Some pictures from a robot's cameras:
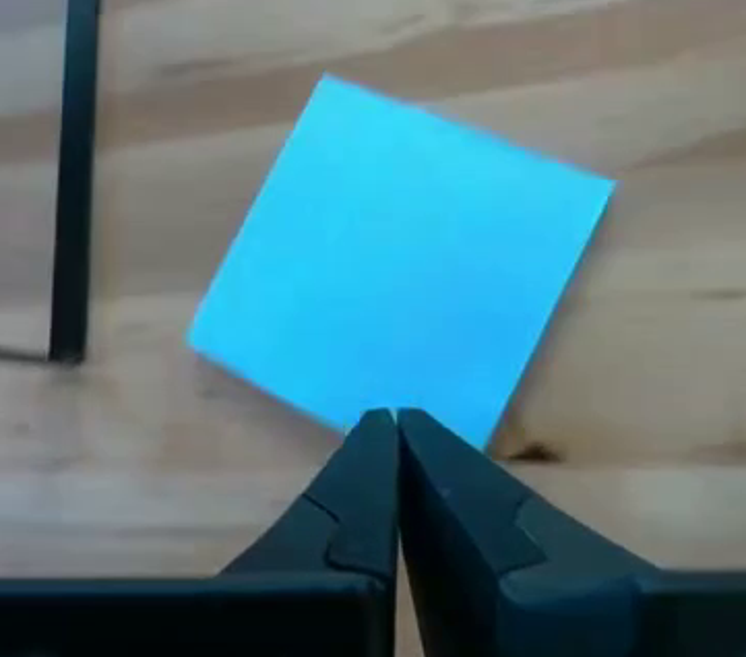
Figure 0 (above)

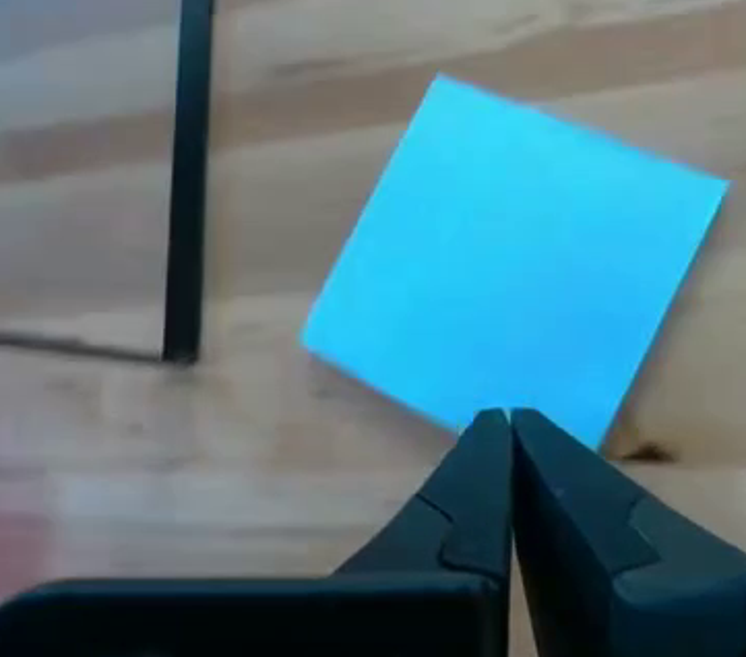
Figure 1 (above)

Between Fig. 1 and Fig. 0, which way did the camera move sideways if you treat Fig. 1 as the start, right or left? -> right
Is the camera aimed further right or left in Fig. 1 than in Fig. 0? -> left
